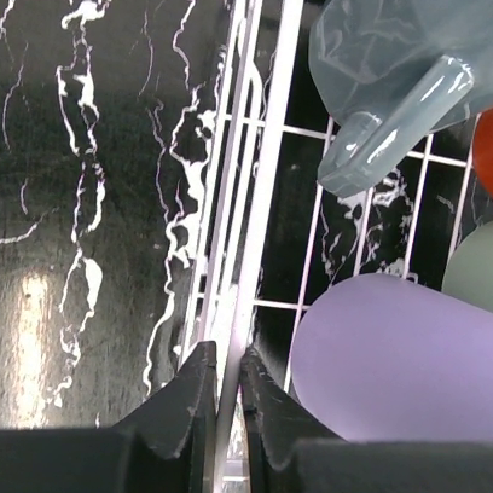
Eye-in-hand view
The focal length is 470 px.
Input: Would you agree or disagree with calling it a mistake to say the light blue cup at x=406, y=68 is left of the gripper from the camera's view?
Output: Agree.
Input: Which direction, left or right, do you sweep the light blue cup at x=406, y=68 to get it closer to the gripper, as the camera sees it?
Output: Left.
